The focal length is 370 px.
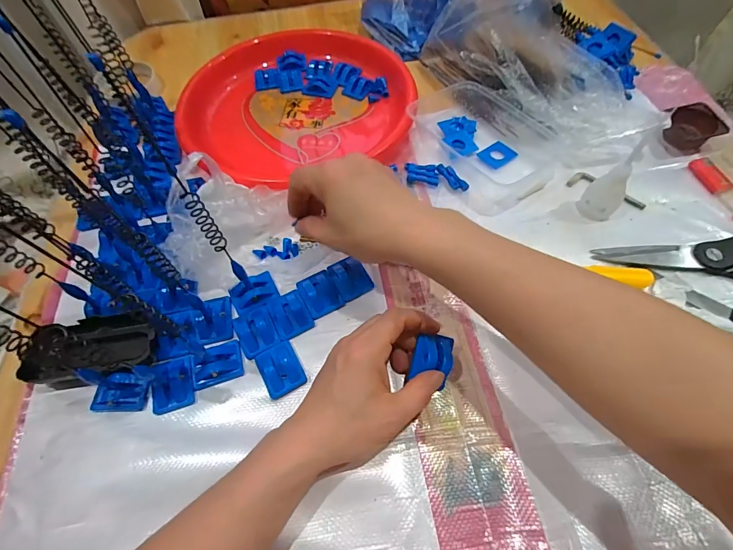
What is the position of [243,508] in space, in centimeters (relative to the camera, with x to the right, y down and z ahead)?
(-7.6, 14.4, 22.7)

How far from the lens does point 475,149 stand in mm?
448

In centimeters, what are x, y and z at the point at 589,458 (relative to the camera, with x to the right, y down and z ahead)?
(17.4, 14.3, 28.7)

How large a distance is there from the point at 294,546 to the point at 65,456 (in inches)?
7.80

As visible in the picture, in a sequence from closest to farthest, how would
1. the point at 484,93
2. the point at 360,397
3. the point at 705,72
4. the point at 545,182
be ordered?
the point at 360,397
the point at 545,182
the point at 484,93
the point at 705,72

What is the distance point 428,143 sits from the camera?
458 millimetres

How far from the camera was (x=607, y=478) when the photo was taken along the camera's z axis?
0.277 m

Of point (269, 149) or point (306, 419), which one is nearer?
point (306, 419)

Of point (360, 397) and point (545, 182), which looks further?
point (545, 182)

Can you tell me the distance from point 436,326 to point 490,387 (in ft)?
0.244

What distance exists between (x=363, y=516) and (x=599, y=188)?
37.6cm

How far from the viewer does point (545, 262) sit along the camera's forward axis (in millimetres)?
223

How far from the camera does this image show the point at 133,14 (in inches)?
24.68

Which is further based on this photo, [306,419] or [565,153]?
[565,153]

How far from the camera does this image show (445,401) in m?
0.307

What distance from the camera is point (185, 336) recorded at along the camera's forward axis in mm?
338

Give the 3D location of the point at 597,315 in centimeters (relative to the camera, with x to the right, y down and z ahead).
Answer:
(12.5, 2.2, 19.8)

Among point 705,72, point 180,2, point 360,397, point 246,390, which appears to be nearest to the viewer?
point 360,397

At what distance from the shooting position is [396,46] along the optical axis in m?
0.556

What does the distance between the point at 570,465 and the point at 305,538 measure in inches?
8.25

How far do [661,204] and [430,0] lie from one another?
407 mm

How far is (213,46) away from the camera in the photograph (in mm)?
622

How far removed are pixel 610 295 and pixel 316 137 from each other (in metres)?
0.390
